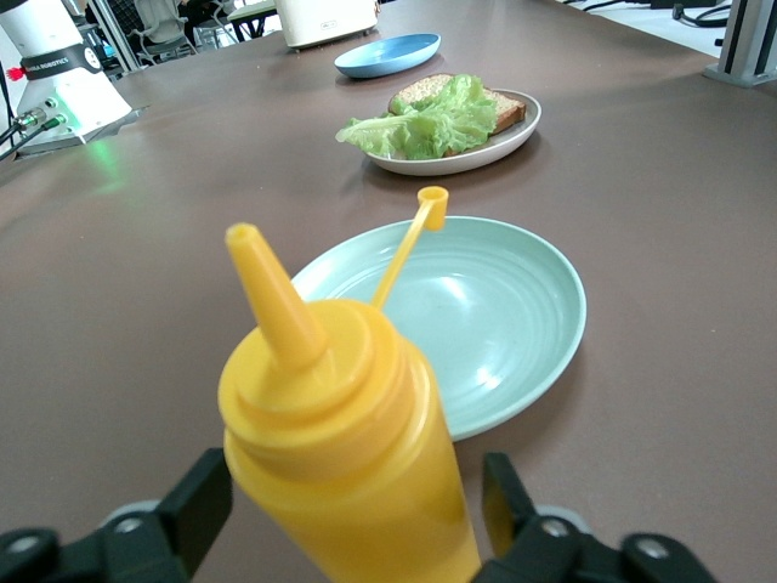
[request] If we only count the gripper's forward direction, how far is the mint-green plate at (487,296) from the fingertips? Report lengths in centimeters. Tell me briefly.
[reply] Close to 15.3 centimetres.
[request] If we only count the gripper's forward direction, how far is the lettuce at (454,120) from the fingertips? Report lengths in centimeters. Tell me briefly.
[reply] Close to 35.4 centimetres.
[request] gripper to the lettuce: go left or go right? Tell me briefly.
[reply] Right, I think.
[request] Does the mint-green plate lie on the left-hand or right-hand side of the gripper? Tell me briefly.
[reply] My answer: right.
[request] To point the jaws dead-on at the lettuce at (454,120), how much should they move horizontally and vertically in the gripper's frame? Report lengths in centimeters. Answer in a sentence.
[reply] Move the gripper 8.1 centimetres right and 20.2 centimetres up.
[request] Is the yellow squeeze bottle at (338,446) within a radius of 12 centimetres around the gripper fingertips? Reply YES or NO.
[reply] YES.
